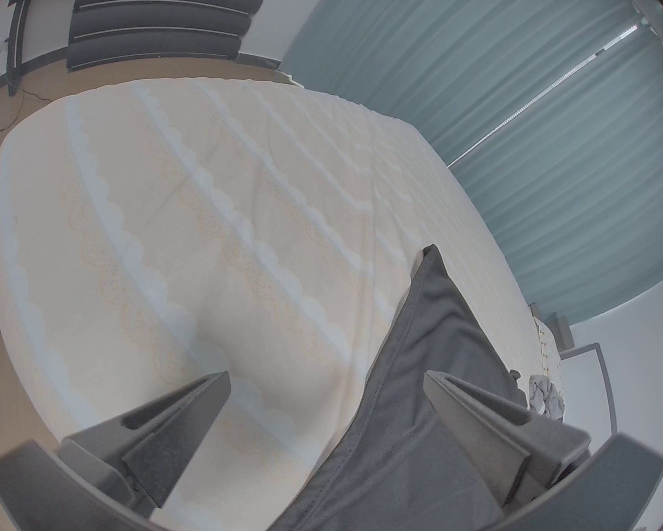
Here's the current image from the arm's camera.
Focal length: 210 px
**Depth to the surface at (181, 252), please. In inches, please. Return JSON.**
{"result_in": 4.7}

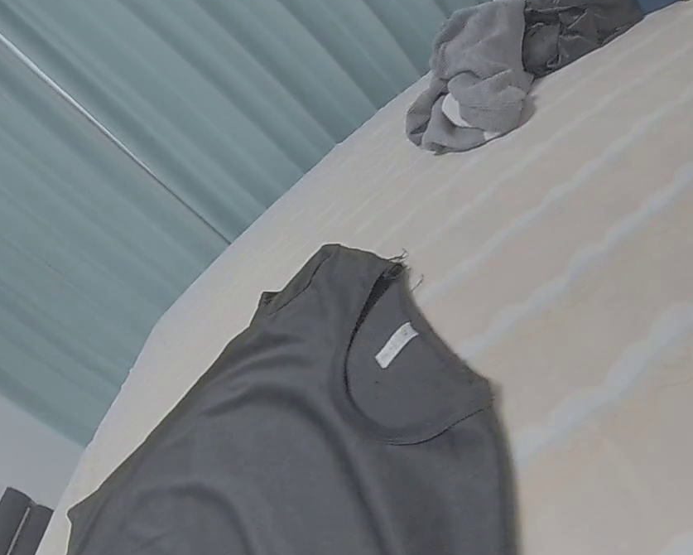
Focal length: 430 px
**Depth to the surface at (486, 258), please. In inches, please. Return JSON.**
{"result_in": 11.2}

